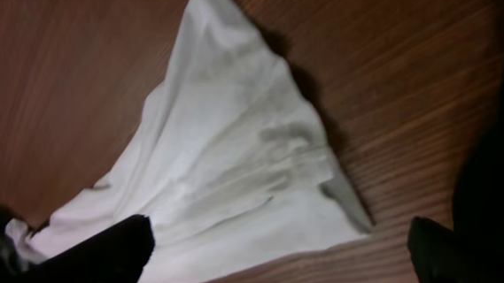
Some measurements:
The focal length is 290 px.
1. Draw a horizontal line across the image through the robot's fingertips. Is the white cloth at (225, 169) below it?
No.
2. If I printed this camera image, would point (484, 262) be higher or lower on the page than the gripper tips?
In the camera image, point (484, 262) appears lower than the gripper tips.
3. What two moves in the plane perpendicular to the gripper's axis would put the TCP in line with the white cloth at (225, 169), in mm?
Move 49 millimeters left and 69 millimeters down.
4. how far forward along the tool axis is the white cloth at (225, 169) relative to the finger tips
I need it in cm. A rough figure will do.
Roughly 14 centimeters ahead of the tips.
